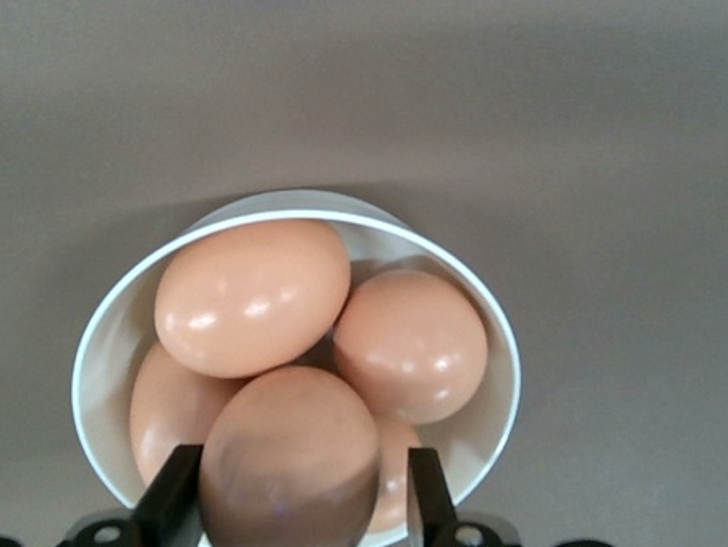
more distant: the surface at [474, 235] or the brown egg near [292, 468]: the surface at [474, 235]
the surface at [497, 292] depth value: 8.2 inches
the surface at [28, 245] z-depth: 7.2 inches
depth of the surface at [460, 54]: 6.7 inches
3D distance between the surface at [474, 235] and the brown egg near [292, 468]: 3.8 inches
camera range to the surface at [154, 358]: 6.7 inches
